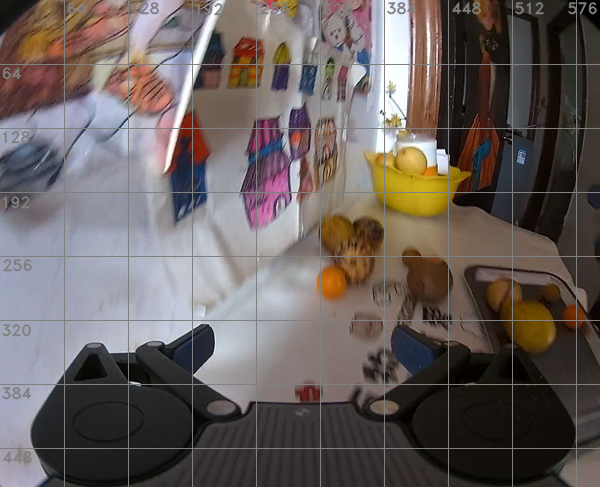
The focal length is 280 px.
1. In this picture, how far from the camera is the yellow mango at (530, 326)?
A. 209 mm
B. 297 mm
A
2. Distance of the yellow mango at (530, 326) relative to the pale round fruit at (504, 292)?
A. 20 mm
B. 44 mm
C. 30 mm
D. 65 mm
D
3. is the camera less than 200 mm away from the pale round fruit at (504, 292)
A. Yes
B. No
B
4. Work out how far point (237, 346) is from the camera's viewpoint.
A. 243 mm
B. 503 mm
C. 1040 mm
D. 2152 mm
A
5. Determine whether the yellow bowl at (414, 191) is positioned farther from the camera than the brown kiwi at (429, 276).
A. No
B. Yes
B
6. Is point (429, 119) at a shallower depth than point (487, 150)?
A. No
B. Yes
B
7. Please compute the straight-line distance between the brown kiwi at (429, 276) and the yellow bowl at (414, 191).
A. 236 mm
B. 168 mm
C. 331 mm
A
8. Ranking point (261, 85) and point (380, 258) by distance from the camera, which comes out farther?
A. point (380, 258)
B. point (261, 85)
A
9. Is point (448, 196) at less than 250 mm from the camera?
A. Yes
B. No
B
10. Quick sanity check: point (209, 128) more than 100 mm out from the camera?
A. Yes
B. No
A
